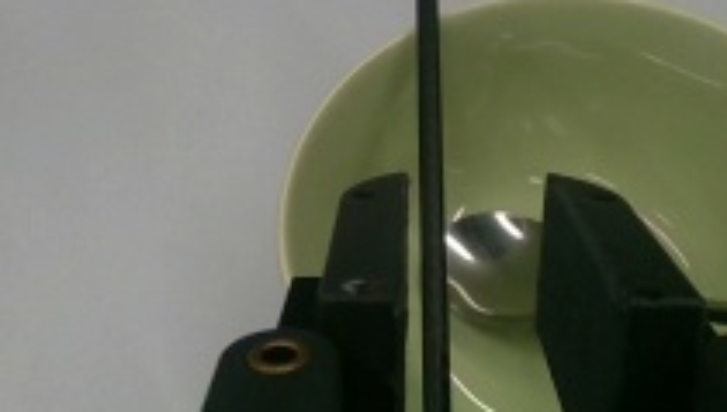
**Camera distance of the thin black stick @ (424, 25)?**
7.2 inches

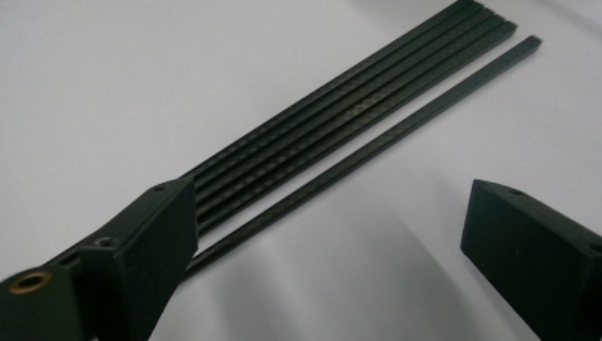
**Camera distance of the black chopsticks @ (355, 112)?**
5.5 inches

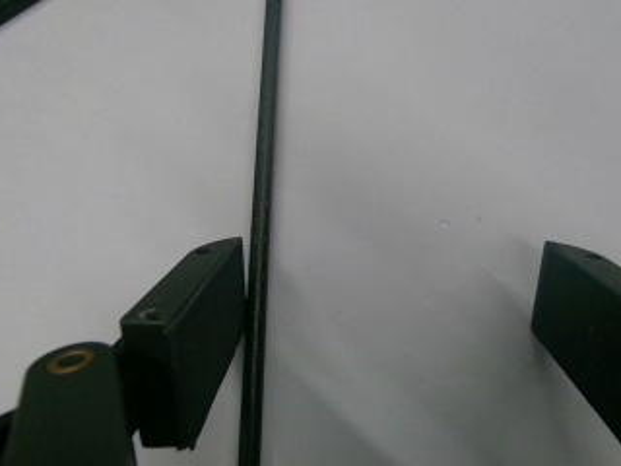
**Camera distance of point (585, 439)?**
3.8 inches

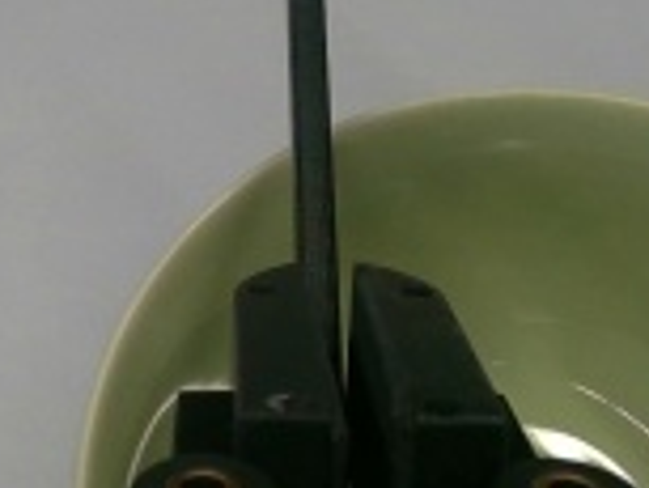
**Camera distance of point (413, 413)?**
2.9 inches

